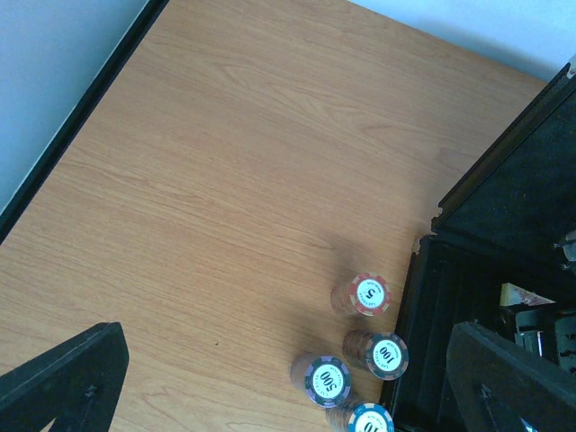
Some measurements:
Question: Now determine: the spot at (526, 72) or the spot at (105, 313), which is farther from the camera?
Answer: the spot at (526, 72)

Question: In terms of distance from the camera, does the spot at (38, 277) exceed the spot at (445, 188)? True or false?
Answer: false

Question: Work out how far the spot at (65, 248) is from the spot at (194, 333). [mm] No need to be exact. Spell it out.
Answer: one hundred sixty millimetres

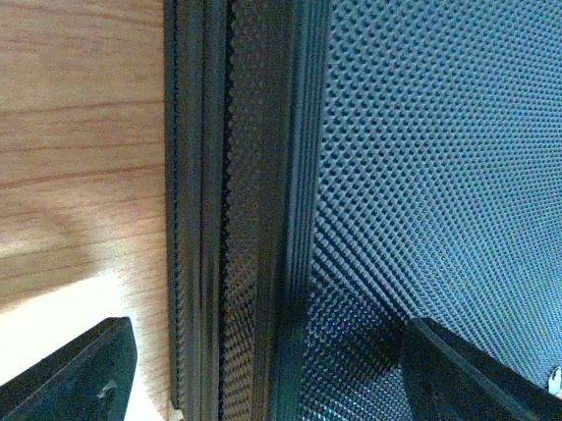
Question: Now determine: the spot at (268, 39) or the spot at (94, 139), which is farther from the camera?
Answer: the spot at (94, 139)

Question: In terms of distance from the camera, does the spot at (490, 301) exceed the spot at (249, 180)? True or false?
Answer: true

Question: Work out how far the spot at (147, 179) is from the spot at (249, 180). [mm] No need to be exact. Spell it out.
Answer: forty-seven millimetres

